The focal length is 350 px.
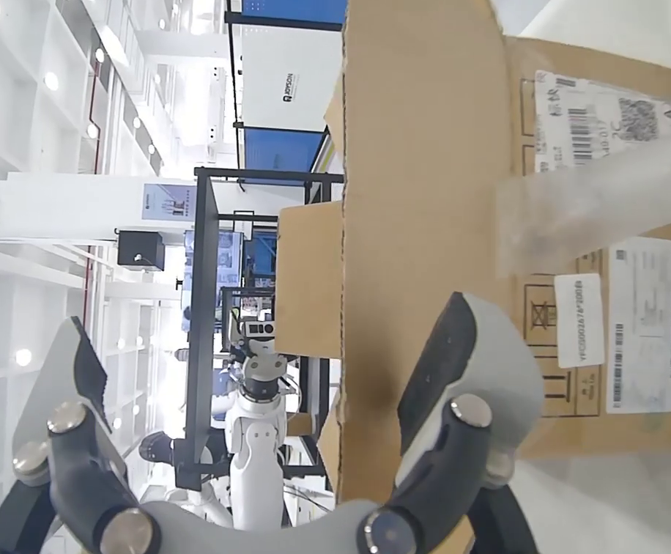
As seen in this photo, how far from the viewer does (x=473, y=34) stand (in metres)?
0.18

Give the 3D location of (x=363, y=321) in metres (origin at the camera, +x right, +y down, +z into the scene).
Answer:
(0.009, 0.018, 0.134)

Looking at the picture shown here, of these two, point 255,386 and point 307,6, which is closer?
point 255,386

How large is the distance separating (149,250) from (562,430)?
12.193 ft

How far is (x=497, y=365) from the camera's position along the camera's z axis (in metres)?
0.09

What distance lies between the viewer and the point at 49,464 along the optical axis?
62mm

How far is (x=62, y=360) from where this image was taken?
8.4 centimetres

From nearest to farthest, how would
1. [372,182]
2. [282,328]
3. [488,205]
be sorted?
[372,182] → [488,205] → [282,328]

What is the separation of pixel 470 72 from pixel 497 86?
0.076 feet

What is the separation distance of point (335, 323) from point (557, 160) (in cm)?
34.3

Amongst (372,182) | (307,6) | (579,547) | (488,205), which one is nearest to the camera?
(372,182)

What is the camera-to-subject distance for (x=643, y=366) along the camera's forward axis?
214mm

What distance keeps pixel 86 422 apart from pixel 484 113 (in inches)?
7.95

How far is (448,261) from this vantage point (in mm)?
163

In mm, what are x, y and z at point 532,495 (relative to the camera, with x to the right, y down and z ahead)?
(207, 234, 397)

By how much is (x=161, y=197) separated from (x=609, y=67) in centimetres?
361.8

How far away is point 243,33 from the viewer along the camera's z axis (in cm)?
226.9

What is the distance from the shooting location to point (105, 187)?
3.15 metres

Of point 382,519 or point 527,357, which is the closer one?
point 382,519

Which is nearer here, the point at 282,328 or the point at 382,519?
the point at 382,519

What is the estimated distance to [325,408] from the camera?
0.88 meters

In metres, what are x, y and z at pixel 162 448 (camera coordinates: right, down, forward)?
(-0.845, 0.856, 1.601)

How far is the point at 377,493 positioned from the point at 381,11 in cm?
18.9
